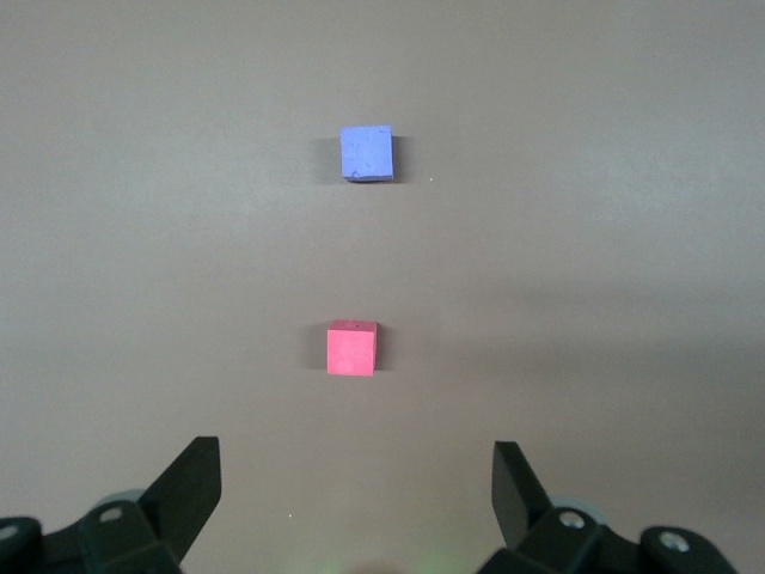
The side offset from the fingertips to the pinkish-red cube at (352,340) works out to 3 cm to the left.
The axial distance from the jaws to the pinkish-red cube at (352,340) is 42 cm.
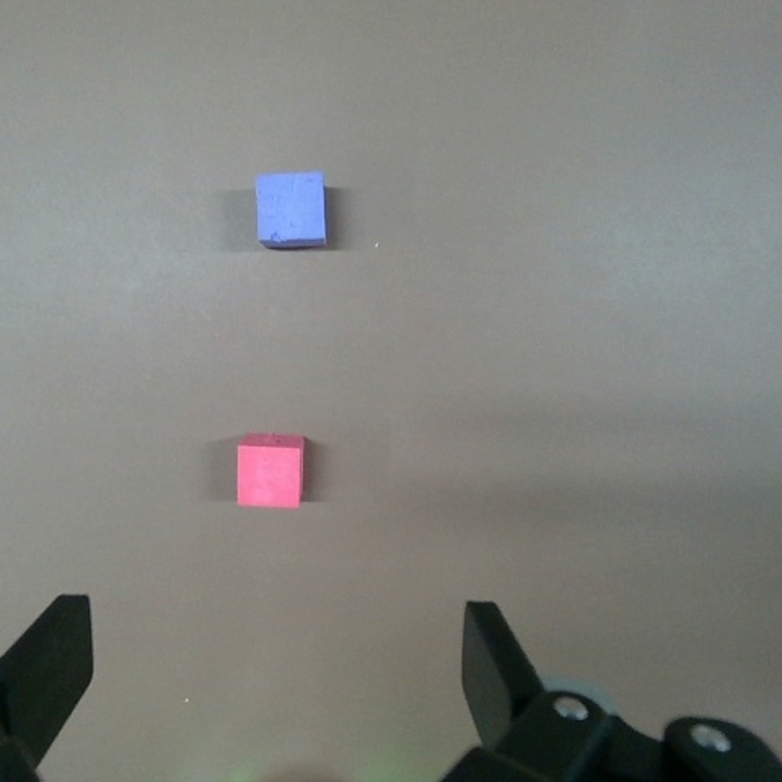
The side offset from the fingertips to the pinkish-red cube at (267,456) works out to 4 cm to the left.
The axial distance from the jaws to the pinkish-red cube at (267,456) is 43 cm.
